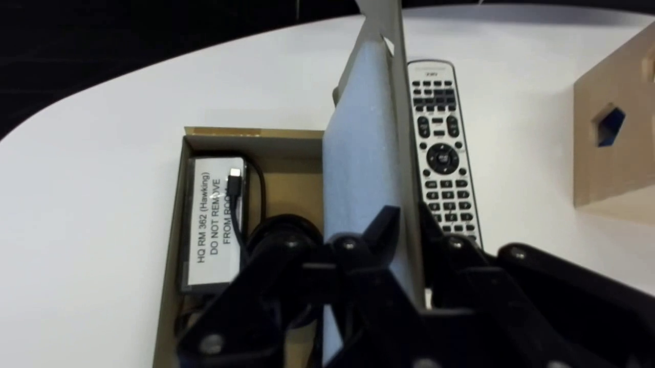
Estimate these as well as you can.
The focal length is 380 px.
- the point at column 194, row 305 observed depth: 12 in
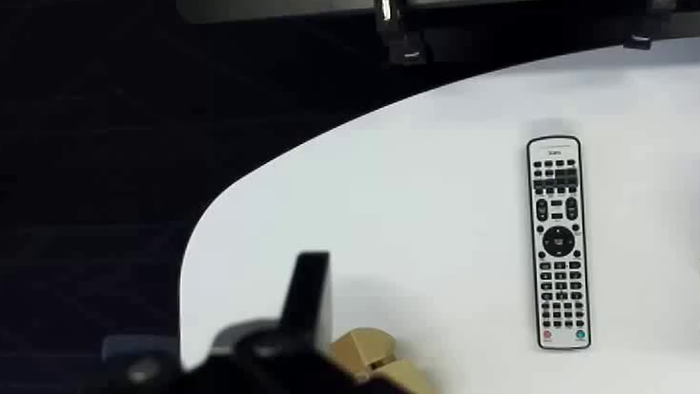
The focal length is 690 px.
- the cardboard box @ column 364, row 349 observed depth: 27 in
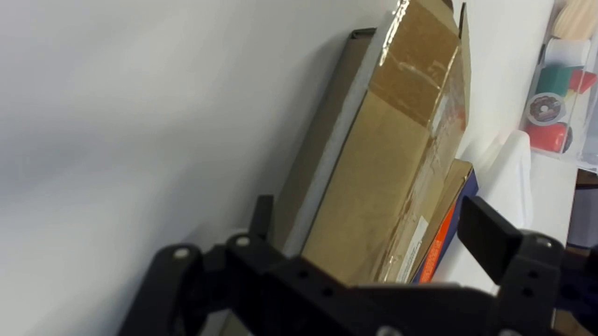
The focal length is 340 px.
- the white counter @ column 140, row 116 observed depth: 6 in
